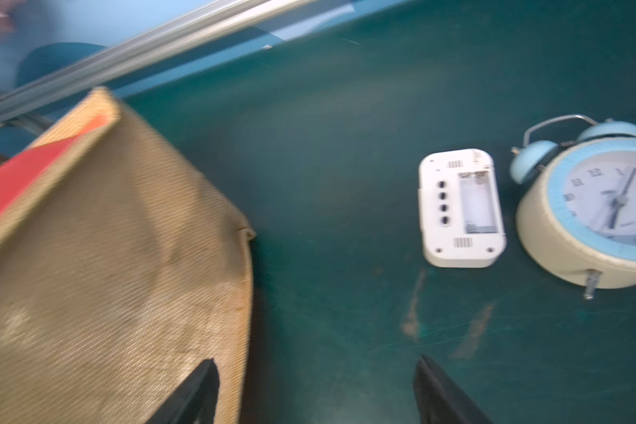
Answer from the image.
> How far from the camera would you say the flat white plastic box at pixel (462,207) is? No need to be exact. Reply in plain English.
Around 0.21 m.
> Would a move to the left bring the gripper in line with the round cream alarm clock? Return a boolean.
false
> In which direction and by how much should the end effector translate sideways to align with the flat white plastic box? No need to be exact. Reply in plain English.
0.12 m right.
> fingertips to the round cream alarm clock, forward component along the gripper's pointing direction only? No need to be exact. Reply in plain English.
Roughly 0.09 m.
